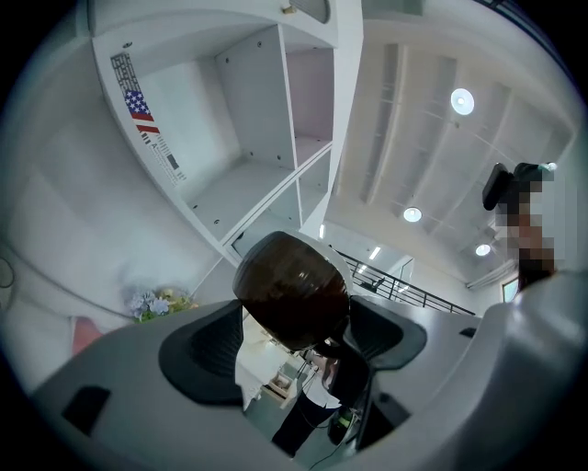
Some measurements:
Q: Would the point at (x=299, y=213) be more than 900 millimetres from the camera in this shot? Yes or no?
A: No
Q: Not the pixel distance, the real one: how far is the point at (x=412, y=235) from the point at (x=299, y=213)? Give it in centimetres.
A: Roughly 649.9 centimetres
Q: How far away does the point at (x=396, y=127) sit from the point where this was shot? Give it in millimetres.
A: Roughly 3031 millimetres
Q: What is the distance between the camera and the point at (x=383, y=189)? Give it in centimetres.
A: Roughly 468.6 centimetres
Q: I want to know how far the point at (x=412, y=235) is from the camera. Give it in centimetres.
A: Roughly 482.4 centimetres
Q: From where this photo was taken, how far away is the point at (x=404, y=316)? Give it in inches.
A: Roughly 2.5 inches
